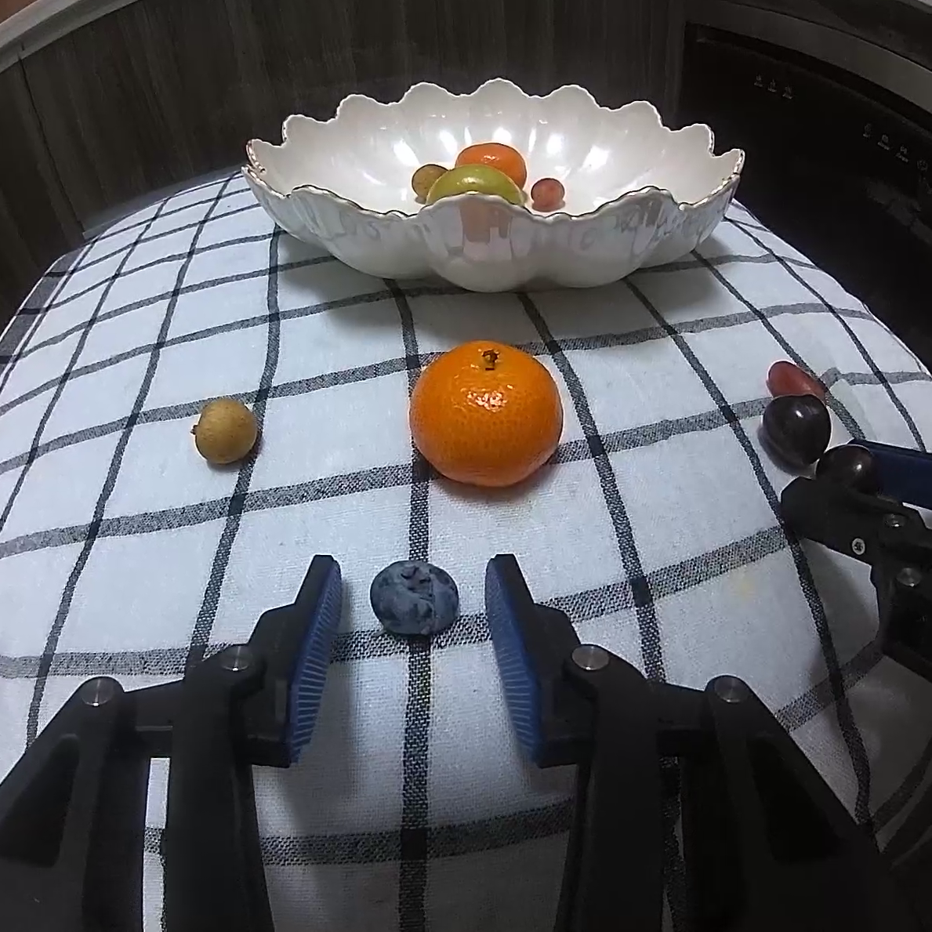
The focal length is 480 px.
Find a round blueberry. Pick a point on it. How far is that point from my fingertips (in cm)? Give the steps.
Where the fingertips would meet: at (409, 571), depth: about 13.1 cm
Round blueberry: at (411, 593), depth: about 11.3 cm
Ahead = object depth - fingertip depth = 11.3 - 13.1 = -1.8 cm
Right of the fingertips: about 0.0 cm
Down from the fingertips: about 0.1 cm
Straight-line distance = sqrt(ahead^2 + right^2 + down^2) = sqrt((-1.8)^2 + 0.0^2 + 0.1^2) = 1.8 cm
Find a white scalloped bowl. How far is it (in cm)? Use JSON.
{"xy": [650, 190], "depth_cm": 13.1}
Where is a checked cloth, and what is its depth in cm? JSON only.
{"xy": [75, 544], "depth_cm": 14.4}
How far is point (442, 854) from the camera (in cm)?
8.0
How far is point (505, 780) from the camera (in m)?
0.091
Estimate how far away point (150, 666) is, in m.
0.115
